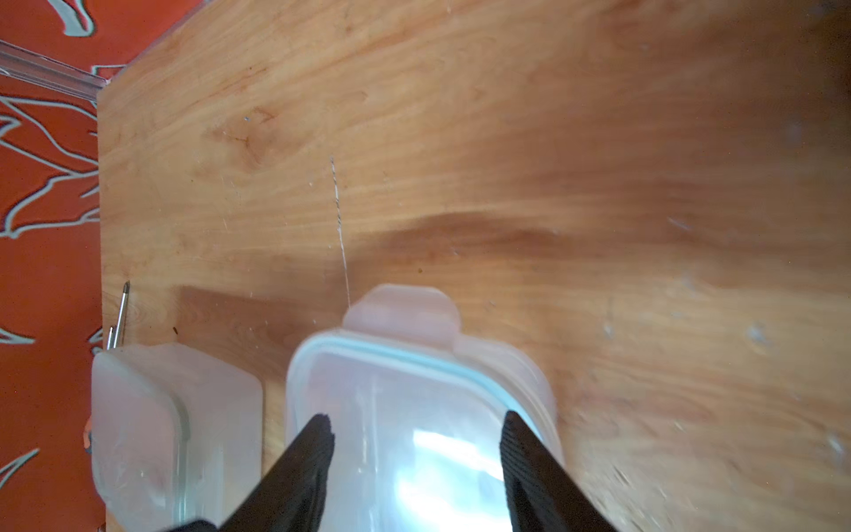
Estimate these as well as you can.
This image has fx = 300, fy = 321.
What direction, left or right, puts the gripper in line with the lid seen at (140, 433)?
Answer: left
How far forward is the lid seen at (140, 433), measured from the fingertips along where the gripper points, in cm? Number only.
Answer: 10
